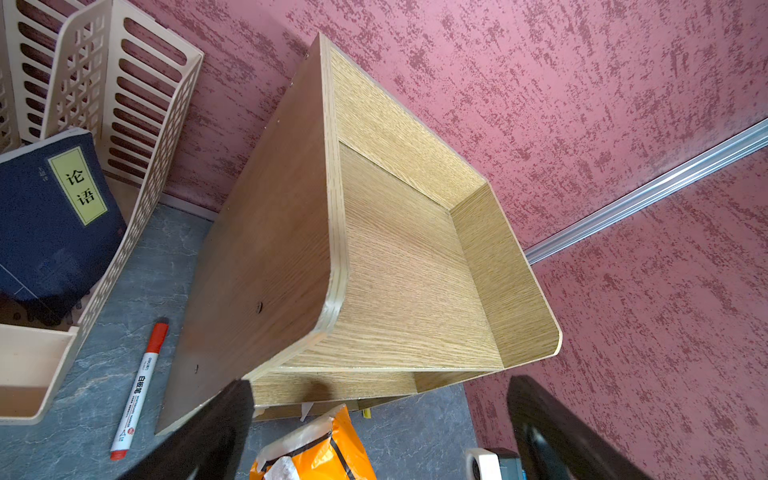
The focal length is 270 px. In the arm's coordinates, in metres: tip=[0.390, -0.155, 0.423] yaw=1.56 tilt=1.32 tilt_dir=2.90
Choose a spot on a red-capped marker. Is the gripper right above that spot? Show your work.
Red-capped marker: at (124, 437)
Where the gripper would land: (149, 477)
Offset right in the image ≈ -0.043 m
Offset up in the image ≈ 0.031 m
Image right, in the arm's axes = (cos(yaw), sin(yaw)) = (cos(1.56), sin(1.56)) = (0.011, 1.000)
Image up, in the arm's axes = (-sin(yaw), cos(yaw)) = (-1.000, 0.011)
Move = offset right × image right + offset up × image up = -0.043 × (0.011, 1.000) + 0.031 × (-1.000, 0.011) = (-0.031, -0.043) m
Target = tip + move = (0.390, -0.155) + (-0.031, -0.043) = (0.359, -0.198) m
Length of the move = √((-0.031)² + (-0.043)²) = 0.053 m
Lined up (within 0.02 m)? 0.053 ≥ 0.02, so no
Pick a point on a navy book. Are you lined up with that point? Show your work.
Navy book: at (62, 224)
Where the gripper would land: (149, 477)
Offset right in the image ≈ -0.198 m
Offset up in the image ≈ 0.191 m
Image right, in the arm's axes = (cos(yaw), sin(yaw)) = (cos(1.56), sin(1.56)) = (0.011, 1.000)
Image up, in the arm's axes = (-sin(yaw), cos(yaw)) = (-1.000, 0.011)
Move = offset right × image right + offset up × image up = -0.198 × (0.011, 1.000) + 0.191 × (-1.000, 0.011) = (-0.193, -0.196) m
Target = tip + move = (0.390, -0.155) + (-0.193, -0.196) = (0.197, -0.351) m
Length of the move = √((-0.193)² + (-0.196)²) = 0.275 m
Lined up (within 0.02 m)? 0.275 ≥ 0.02, so no
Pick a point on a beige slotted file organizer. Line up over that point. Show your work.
Beige slotted file organizer: at (97, 71)
Where the gripper would land: (149, 477)
Offset right in the image ≈ -0.244 m
Offset up in the image ≈ 0.311 m
Image right, in the arm's axes = (cos(yaw), sin(yaw)) = (cos(1.56), sin(1.56)) = (0.011, 1.000)
Image up, in the arm's axes = (-sin(yaw), cos(yaw)) = (-1.000, 0.011)
Move = offset right × image right + offset up × image up = -0.244 × (0.011, 1.000) + 0.311 × (-1.000, 0.011) = (-0.314, -0.241) m
Target = tip + move = (0.390, -0.155) + (-0.314, -0.241) = (0.076, -0.396) m
Length of the move = √((-0.314)² + (-0.241)²) = 0.396 m
Lined up before moving (within 0.02 m)? 0.396 ≥ 0.02, so no
